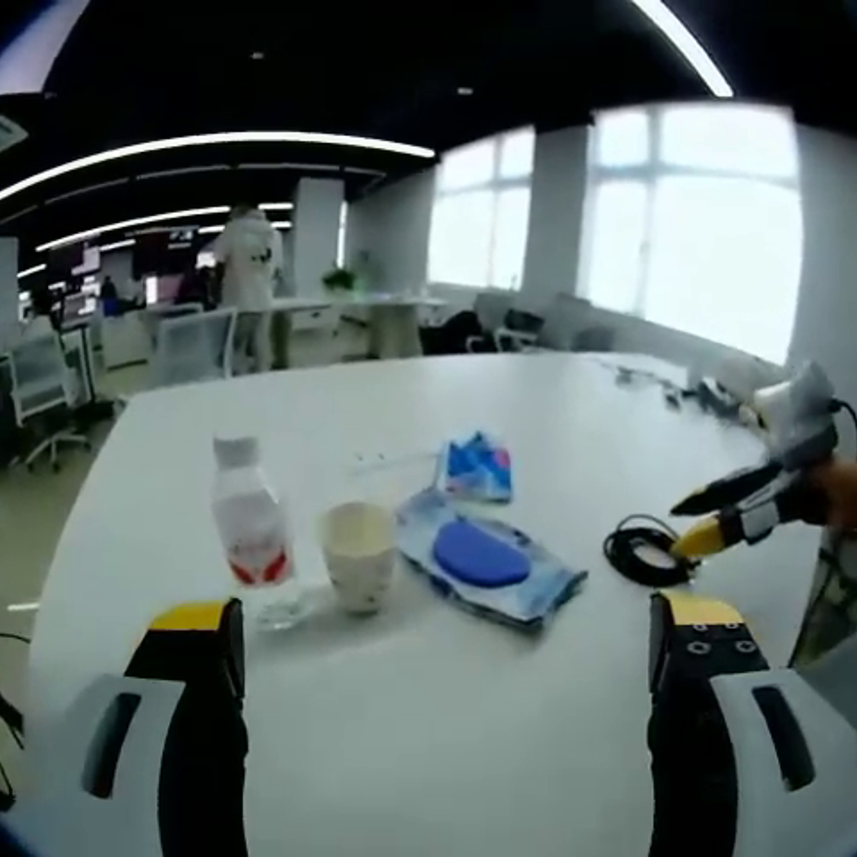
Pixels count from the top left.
For a time-of-flight sensor at the lens, would the thin white strip at (x=350, y=141) or the white paper cup at (x=357, y=531) return its echo later? Answer the thin white strip at (x=350, y=141) or the white paper cup at (x=357, y=531). the thin white strip
Pulled directly away from the camera, would the small blue packet at (x=477, y=465) lead the way ahead of the thin white strip at (x=350, y=141)? no
Would the thin white strip at (x=350, y=141) have a bigger row number than the white paper cup at (x=357, y=531) in an image array where row 0 is the top? no
